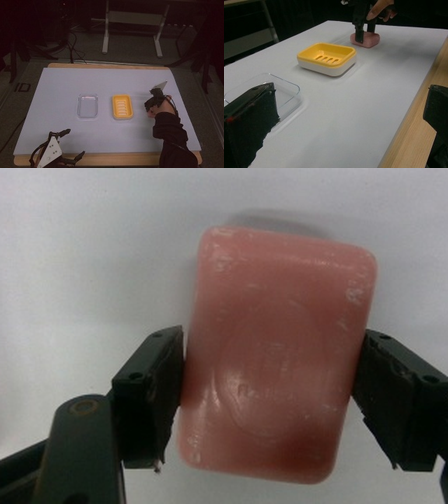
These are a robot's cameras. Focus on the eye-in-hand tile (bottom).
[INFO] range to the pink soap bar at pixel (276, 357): 78 mm
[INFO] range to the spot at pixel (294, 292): 75 mm
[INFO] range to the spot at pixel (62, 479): 47 mm
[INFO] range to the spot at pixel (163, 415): 74 mm
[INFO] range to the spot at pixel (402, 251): 111 mm
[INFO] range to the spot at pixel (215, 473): 132 mm
